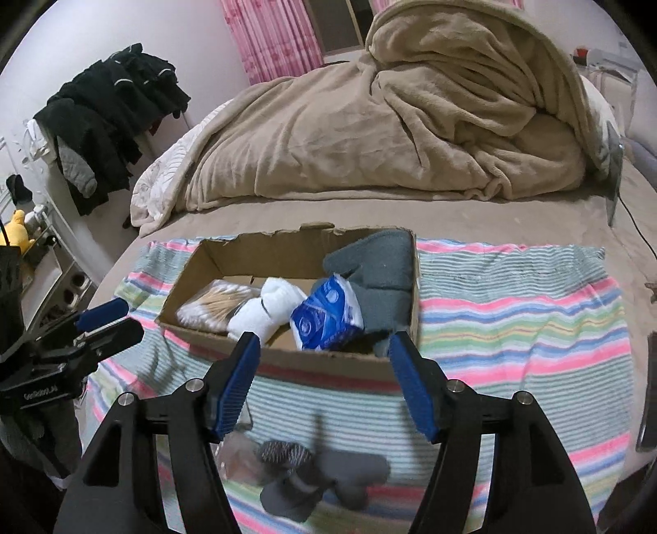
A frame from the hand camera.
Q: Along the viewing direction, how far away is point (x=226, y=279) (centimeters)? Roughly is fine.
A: 33 cm
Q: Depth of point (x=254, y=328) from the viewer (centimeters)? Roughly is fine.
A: 23 cm
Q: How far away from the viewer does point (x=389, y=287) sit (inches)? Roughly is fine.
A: 8 in
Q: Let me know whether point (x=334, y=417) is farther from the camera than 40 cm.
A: no
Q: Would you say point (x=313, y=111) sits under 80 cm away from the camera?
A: yes
